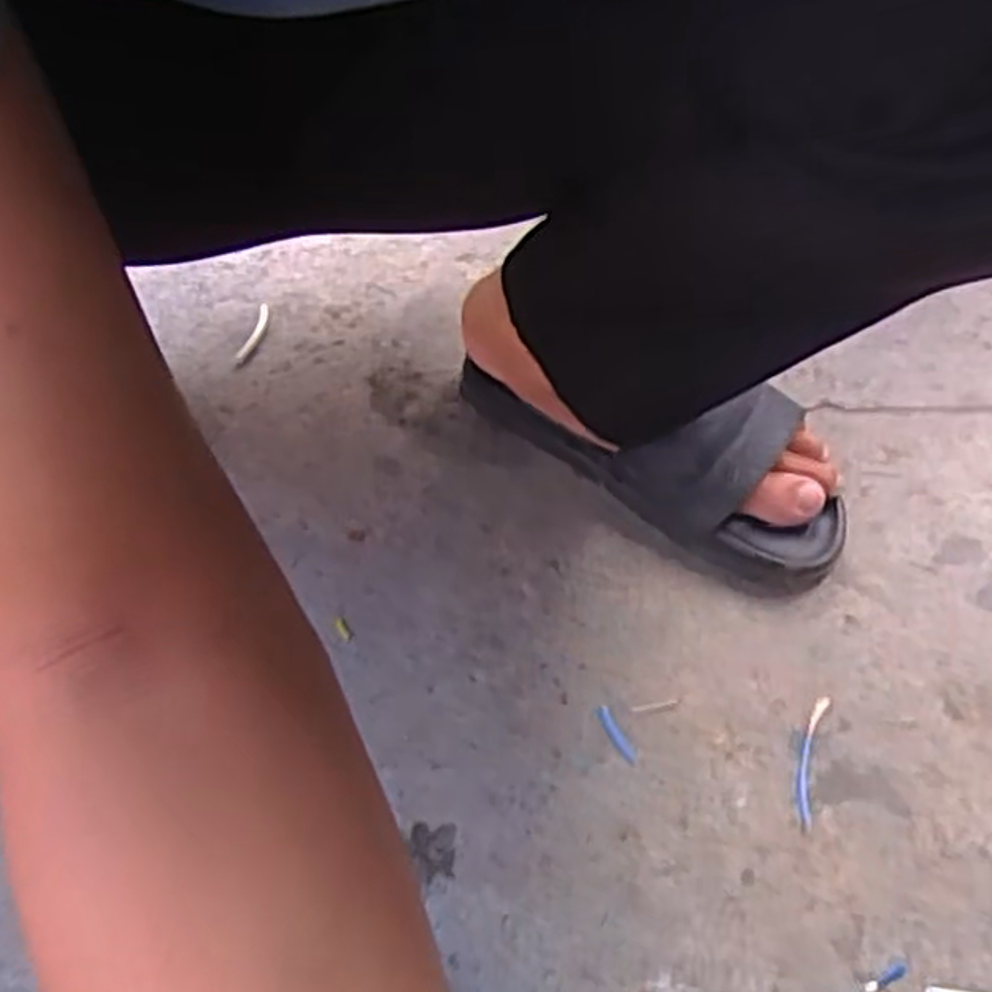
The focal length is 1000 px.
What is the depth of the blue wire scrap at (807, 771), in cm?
51.0
